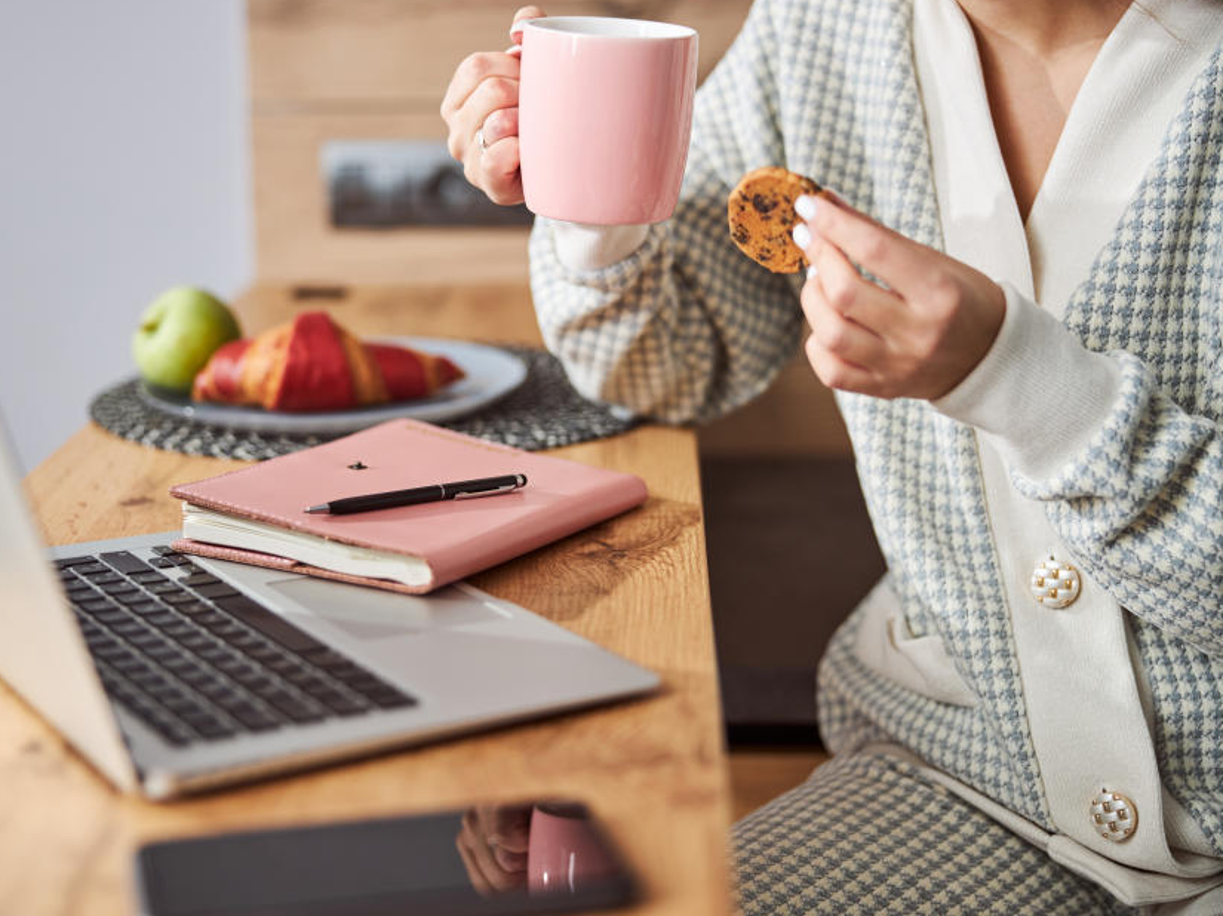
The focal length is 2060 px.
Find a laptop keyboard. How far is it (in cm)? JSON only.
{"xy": [209, 651], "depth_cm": 93.2}
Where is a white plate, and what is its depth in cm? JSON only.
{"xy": [433, 408], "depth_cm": 126.9}
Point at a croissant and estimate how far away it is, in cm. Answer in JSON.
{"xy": [319, 369], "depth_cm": 126.5}
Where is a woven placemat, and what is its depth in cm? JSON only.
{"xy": [495, 421], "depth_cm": 127.6}
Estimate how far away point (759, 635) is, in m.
1.460
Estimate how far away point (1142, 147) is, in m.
1.132
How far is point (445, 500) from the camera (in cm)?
106.3
